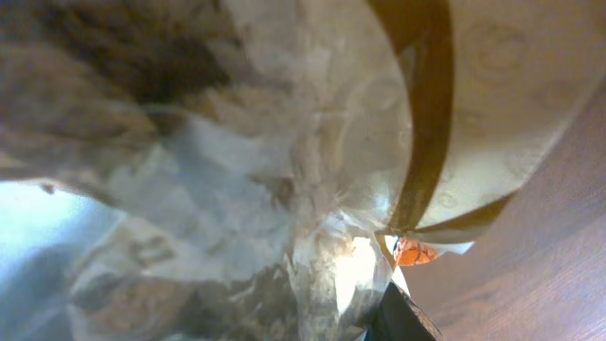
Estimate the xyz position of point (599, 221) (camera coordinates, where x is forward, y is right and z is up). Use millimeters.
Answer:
(318, 313, -54)

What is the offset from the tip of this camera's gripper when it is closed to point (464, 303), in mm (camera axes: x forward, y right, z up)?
(258, 190, -120)

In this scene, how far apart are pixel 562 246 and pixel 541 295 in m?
0.057

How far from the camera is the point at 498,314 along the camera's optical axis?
33.7 cm

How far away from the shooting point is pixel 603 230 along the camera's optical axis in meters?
0.316

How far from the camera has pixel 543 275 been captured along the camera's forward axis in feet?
1.077

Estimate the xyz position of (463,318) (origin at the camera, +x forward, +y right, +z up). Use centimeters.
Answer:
(35.0, 18.8, -17.2)

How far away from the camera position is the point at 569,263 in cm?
32.1

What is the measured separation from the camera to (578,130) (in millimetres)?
341

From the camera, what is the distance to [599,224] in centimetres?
31.8

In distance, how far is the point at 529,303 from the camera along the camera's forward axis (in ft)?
1.076

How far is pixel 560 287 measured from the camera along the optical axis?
1.052 ft

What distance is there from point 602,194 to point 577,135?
6.7cm

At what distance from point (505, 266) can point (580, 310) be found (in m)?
0.072

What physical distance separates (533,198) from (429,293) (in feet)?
0.529

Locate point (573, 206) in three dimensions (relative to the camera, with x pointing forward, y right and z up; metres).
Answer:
(0.329, 0.296, -0.041)

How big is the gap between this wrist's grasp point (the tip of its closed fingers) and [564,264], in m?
0.368

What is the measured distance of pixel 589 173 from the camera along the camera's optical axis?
32.9 centimetres

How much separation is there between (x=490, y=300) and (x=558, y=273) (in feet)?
0.242
